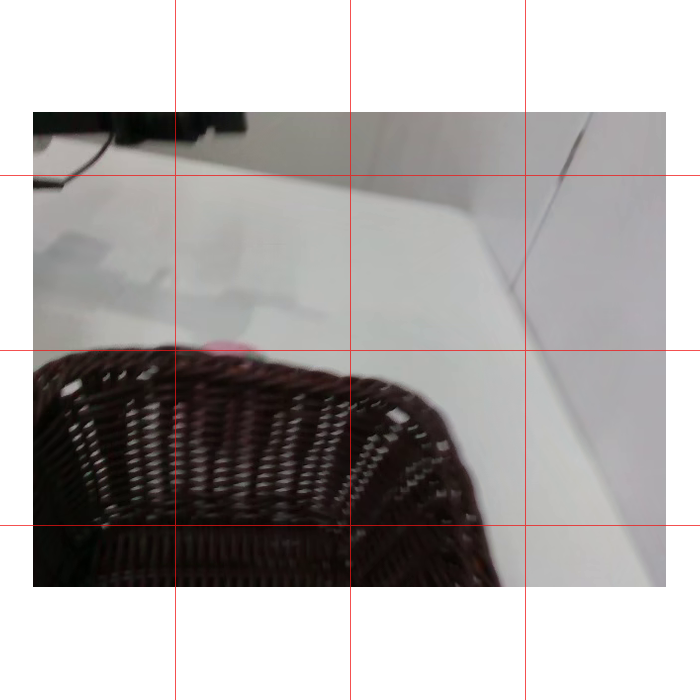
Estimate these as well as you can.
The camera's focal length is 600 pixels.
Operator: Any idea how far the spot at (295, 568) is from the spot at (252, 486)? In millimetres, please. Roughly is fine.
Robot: 52 millimeters.
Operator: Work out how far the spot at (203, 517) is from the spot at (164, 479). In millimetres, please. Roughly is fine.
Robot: 33 millimeters.
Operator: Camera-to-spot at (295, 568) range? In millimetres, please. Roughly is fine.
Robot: 340 millimeters.
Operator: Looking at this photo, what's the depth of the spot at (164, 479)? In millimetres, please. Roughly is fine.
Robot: 340 millimeters.
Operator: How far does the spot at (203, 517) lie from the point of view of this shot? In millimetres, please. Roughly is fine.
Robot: 350 millimeters.
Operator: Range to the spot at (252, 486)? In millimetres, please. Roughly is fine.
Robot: 352 millimeters.
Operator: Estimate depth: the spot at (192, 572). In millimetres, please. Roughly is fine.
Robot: 325 millimeters.
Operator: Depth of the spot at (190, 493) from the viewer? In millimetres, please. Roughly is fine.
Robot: 346 millimeters.
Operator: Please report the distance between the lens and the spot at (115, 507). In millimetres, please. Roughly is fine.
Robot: 337 millimeters.
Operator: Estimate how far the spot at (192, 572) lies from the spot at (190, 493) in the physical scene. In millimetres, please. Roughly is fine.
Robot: 43 millimeters.
